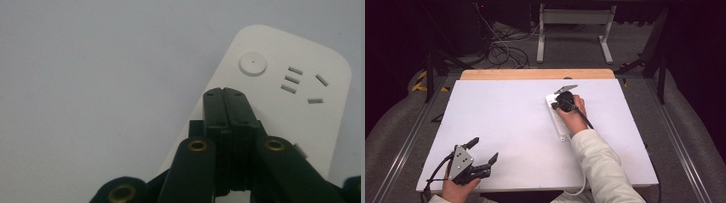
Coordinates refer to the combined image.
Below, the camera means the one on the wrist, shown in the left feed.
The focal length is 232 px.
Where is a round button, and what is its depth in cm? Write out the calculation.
Position in the image: (254, 63)
Opposite edges: (240, 64), (265, 64)
Size in pixels = 265 - 240 = 25 px
True size ≈ 1.4 cm
Distance = focal length · true size / size in pixels = 232 · 1.4 / 25 = 13.0 cm
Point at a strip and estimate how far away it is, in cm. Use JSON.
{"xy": [292, 111], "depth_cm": 11.4}
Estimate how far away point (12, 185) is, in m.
0.128
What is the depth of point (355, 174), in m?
0.130
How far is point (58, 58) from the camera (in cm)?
16.8
